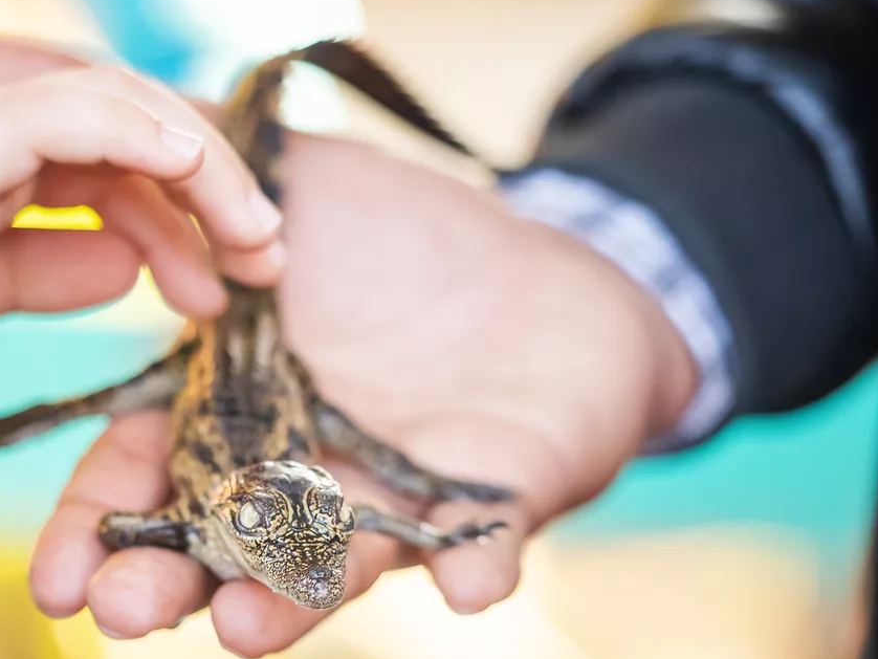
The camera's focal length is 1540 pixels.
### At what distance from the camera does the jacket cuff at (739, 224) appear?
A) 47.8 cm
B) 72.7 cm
A

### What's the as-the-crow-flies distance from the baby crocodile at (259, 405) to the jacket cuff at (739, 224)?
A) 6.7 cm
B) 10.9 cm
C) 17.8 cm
C

